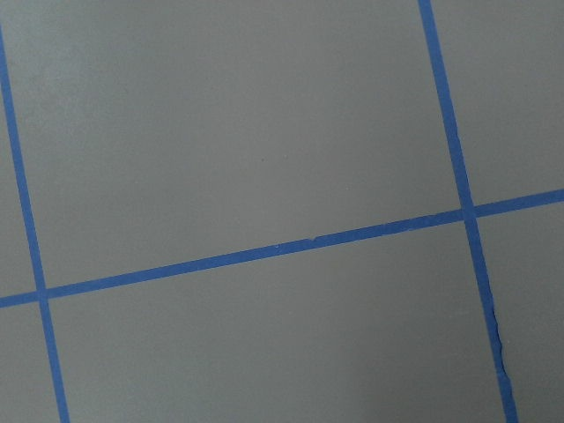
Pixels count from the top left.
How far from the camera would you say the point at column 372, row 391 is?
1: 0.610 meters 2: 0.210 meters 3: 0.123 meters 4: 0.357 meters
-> 4
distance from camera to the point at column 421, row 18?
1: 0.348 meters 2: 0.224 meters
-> 1
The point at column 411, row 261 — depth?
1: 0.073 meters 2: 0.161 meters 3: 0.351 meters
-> 3
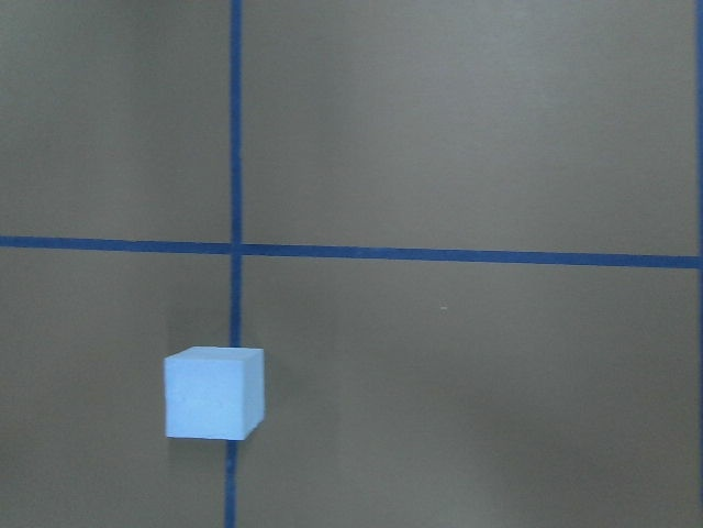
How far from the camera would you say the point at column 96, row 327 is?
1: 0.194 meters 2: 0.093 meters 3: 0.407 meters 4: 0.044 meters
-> 3
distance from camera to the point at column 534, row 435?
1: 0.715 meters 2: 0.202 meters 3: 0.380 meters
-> 3
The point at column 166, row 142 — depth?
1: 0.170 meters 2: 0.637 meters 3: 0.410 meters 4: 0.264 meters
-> 3
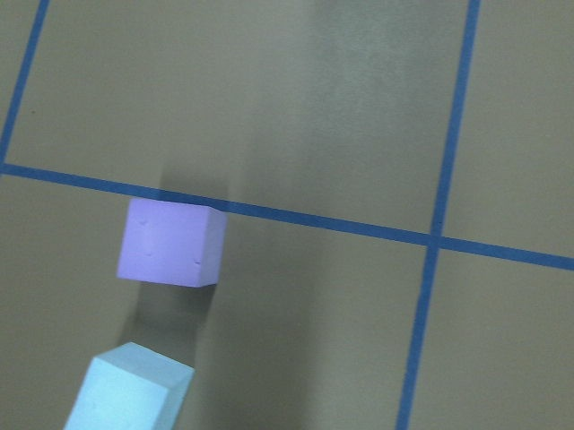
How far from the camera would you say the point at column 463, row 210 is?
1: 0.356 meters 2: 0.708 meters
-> 1
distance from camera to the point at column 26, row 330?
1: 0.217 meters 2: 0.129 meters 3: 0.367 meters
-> 3
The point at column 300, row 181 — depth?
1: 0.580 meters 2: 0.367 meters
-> 2
